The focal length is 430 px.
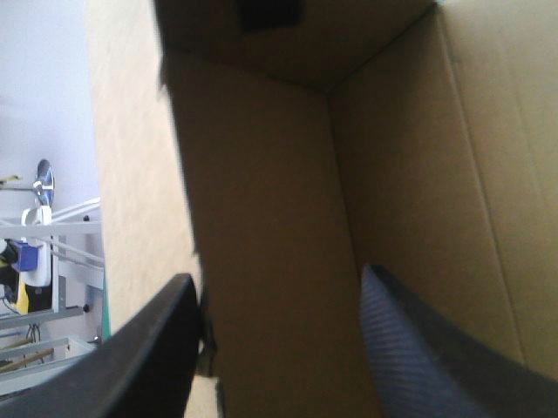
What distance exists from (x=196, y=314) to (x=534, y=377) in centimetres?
7.6

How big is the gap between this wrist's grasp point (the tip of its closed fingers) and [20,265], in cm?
287.2

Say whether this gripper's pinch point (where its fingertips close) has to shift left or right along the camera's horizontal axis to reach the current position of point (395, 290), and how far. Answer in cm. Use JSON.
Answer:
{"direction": "right", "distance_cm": 2.6}

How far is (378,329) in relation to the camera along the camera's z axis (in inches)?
3.99

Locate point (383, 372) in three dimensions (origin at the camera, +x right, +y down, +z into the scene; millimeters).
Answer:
(25, 43, 100)

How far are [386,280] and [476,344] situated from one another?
29 mm

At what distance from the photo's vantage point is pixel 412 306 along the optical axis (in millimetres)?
92

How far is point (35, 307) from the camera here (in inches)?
105.56

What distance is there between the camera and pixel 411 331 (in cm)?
8.3

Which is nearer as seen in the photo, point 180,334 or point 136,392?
point 136,392

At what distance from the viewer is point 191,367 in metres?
0.107

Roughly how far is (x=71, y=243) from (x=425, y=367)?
294.7cm

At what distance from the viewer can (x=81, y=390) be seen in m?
0.067

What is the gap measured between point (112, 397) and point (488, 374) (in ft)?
0.188

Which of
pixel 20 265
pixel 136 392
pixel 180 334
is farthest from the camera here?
pixel 20 265

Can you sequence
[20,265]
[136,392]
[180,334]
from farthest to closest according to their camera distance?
[20,265]
[180,334]
[136,392]

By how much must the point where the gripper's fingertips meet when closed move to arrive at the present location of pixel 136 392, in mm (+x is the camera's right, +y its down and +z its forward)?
(-24, 1, -50)

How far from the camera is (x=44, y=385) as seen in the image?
0.225 feet

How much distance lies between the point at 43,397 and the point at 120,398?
1.2 centimetres

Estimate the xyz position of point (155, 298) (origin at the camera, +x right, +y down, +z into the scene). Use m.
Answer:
(-0.028, 0.026, 0.100)

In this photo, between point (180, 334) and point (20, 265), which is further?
point (20, 265)

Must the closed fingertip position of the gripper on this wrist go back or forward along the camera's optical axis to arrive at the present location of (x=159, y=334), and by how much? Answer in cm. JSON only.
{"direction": "back", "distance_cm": 3.5}

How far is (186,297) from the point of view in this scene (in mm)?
103

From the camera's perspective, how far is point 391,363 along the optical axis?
0.094 metres

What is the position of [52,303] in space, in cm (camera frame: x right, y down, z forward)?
(-140.8, 73.5, 275.5)

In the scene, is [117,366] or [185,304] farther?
[185,304]
